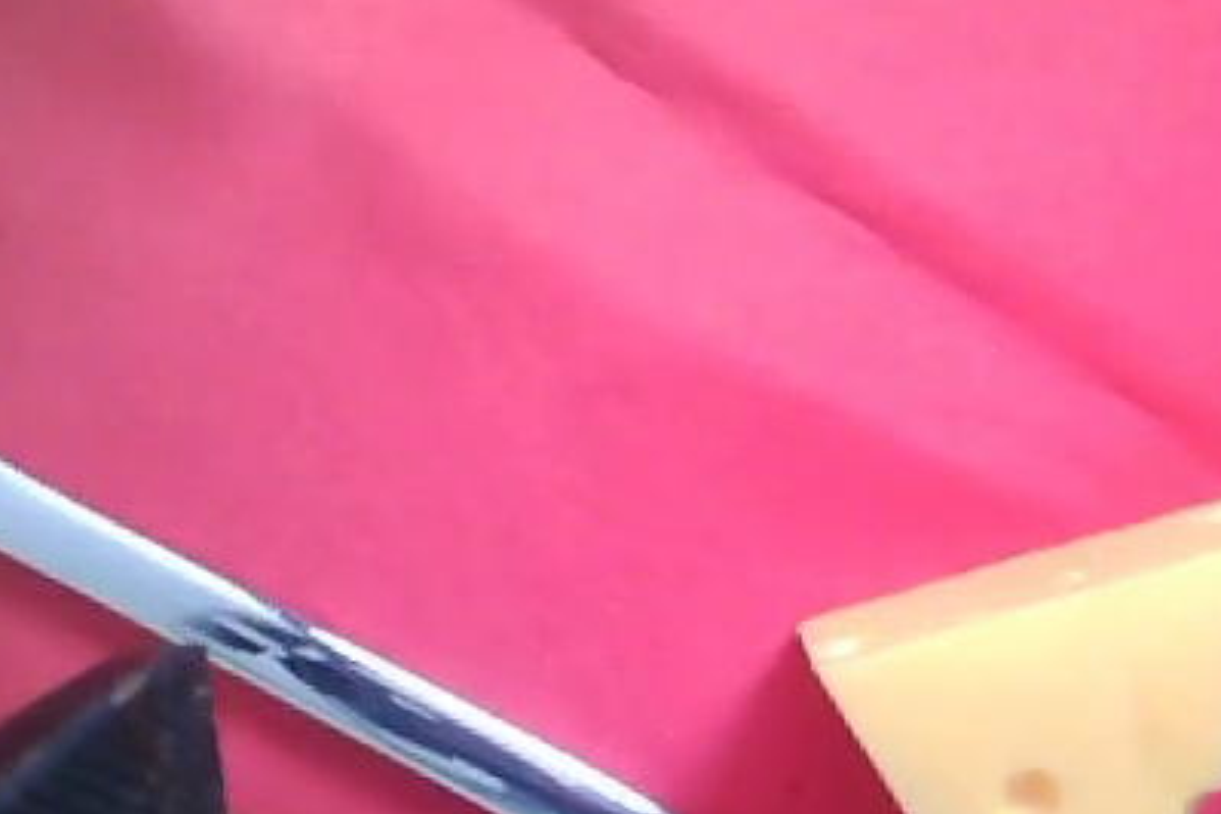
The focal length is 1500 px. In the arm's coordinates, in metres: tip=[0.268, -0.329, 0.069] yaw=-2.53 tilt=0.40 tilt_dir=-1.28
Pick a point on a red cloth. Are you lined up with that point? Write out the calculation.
Red cloth: pixel (601, 188)
Going straight down, the gripper lands at: (721, 610)
Offset right in the picture ≈ -0.017 m
Offset up in the picture ≈ 0.056 m
Picture right, in the arm's axes = (cos(yaw), sin(yaw)) = (cos(-2.53), sin(-2.53)) = (-0.819, -0.574)
Picture up, in the arm's axes = (-sin(yaw), cos(yaw)) = (0.574, -0.819)
Move = offset right × picture right + offset up × picture up = -0.017 × (-0.819, -0.574) + 0.056 × (0.574, -0.819) = (0.046, -0.036) m
Target = tip + move = (0.268, -0.329) + (0.046, -0.036) = (0.314, -0.365) m
Distance to move = √(0.046² + (-0.036)²) = 0.058 m
Lined up (within 0.02 m)? 0.058 ≥ 0.02, so no
